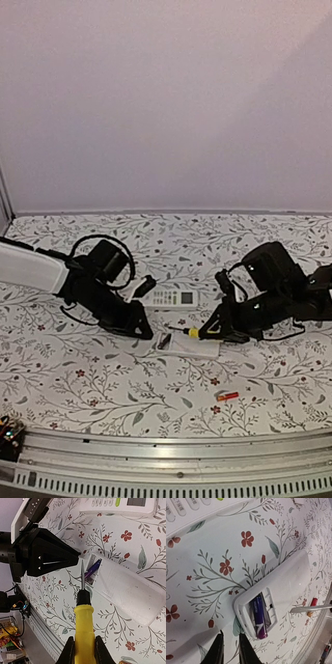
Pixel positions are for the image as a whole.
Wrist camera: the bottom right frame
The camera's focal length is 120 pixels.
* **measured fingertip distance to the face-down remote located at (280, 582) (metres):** 0.072
